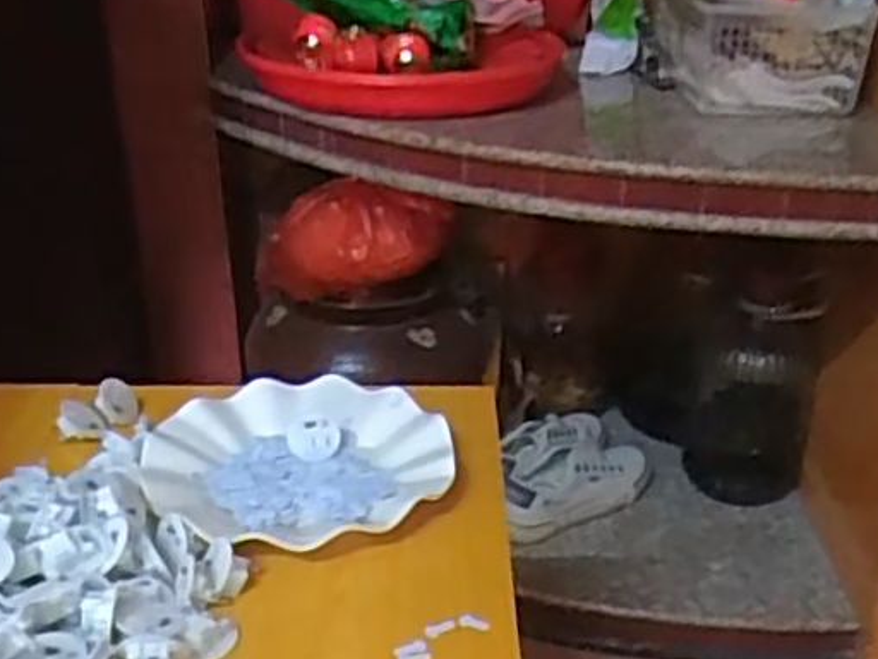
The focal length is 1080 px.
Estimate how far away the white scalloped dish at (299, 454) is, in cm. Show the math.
Opposite edges: (138, 470), (457, 460)
Actual span ≈ 19.7 cm
Apparent span = sqrt((457 - 138)^2 + (470 - 460)^2) = 319 px
Depth = focal length * actual span / apparent span = 1080 * 19.7 / 319 = 66.7 cm
